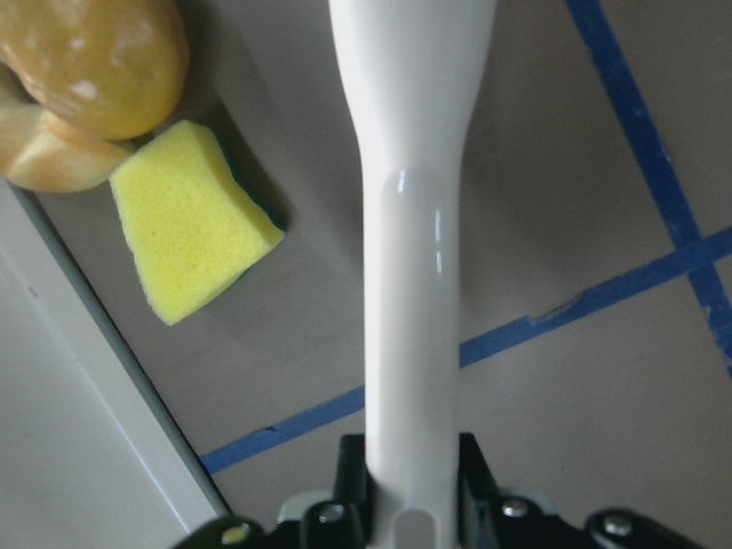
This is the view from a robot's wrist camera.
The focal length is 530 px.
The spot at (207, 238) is 0.018 m above the table.
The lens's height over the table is 0.205 m.
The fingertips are 0.065 m off the table.
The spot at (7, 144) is 0.018 m above the table.
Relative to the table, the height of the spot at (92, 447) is 0.000 m.
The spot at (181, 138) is 0.016 m above the table.
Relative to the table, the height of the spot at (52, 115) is 0.019 m.
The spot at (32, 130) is 0.018 m above the table.
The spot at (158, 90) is 0.016 m above the table.
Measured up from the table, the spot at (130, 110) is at 0.019 m.
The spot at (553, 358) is 0.000 m above the table.
